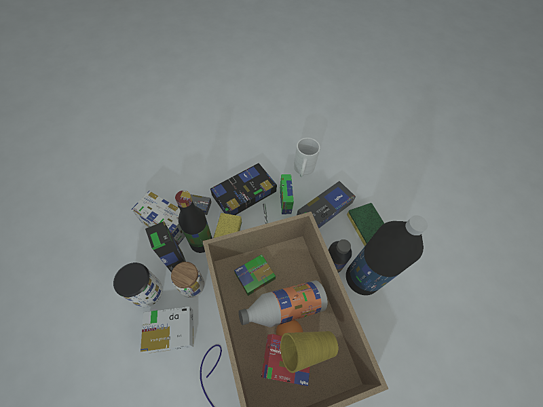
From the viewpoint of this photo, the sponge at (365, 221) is 83.2 centimeters away.
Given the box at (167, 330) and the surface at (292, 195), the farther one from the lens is the surface at (292, 195).
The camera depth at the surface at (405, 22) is 136.4 centimeters.
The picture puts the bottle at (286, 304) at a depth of 63.4 centimeters.
